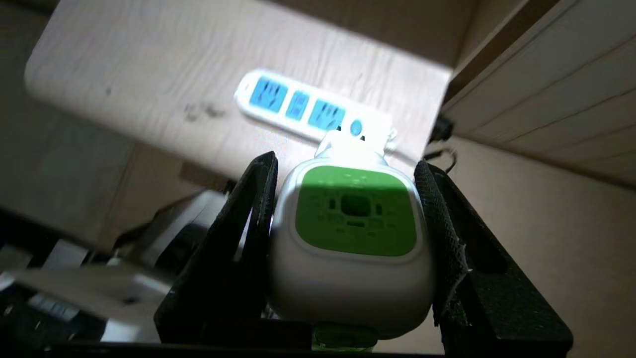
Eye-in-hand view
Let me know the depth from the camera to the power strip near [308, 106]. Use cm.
About 34.2 cm from the camera.
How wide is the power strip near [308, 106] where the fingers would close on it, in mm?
Maybe 56 mm.
